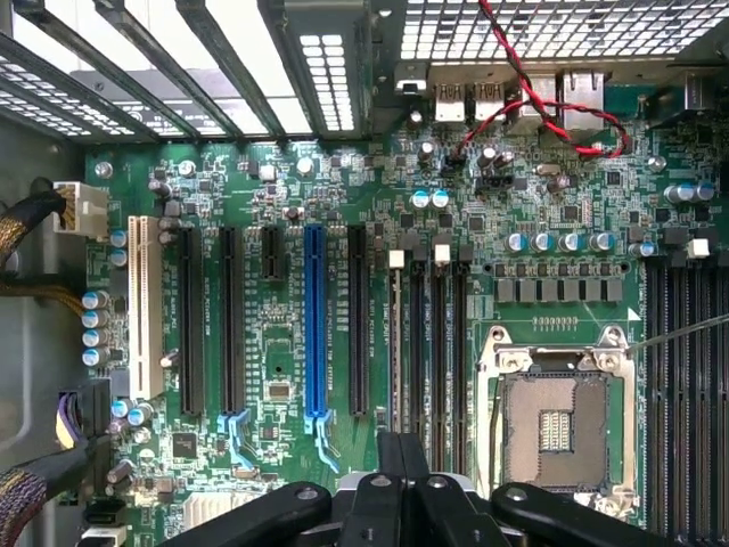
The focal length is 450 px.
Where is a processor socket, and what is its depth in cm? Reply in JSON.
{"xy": [558, 427], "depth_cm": 21.7}
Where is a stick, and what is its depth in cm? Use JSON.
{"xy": [395, 342], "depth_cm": 21.8}
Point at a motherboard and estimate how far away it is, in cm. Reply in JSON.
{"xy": [273, 365], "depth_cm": 22.1}
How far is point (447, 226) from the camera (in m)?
0.219
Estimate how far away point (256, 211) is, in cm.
22.0
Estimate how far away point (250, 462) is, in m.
0.210
